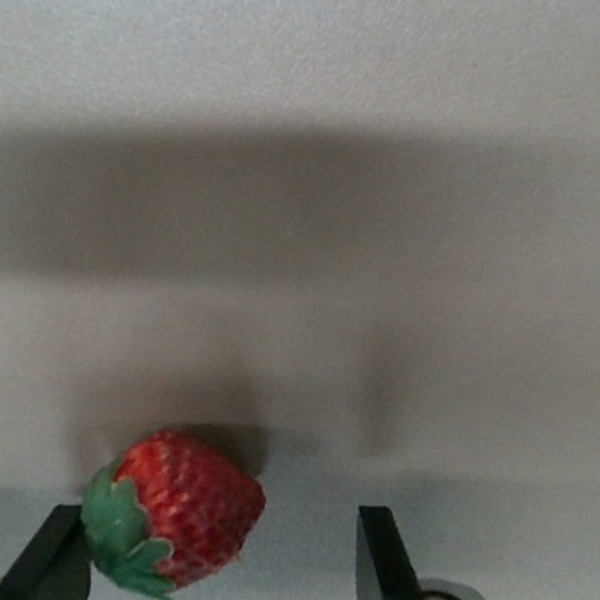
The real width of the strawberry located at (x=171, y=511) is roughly 3 cm.
